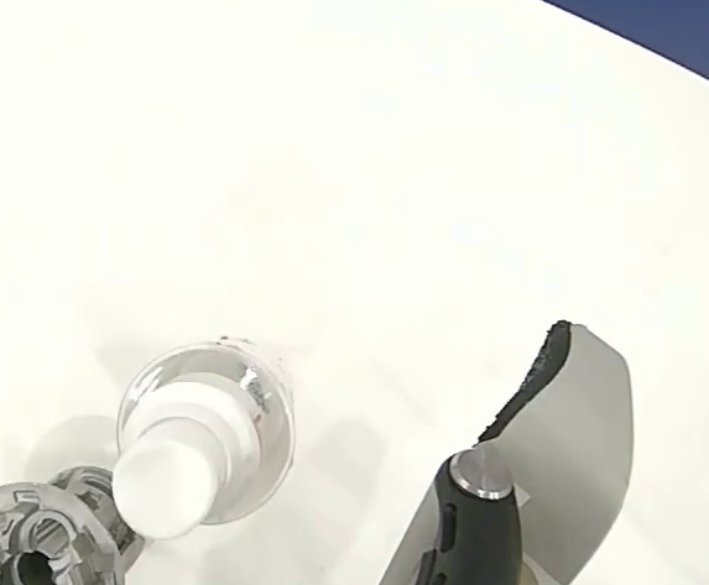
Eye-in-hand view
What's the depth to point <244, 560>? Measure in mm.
That's 210mm.

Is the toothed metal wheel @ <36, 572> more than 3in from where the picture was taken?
yes

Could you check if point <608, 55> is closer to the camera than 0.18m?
no

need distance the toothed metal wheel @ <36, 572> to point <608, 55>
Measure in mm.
They're about 258mm apart.

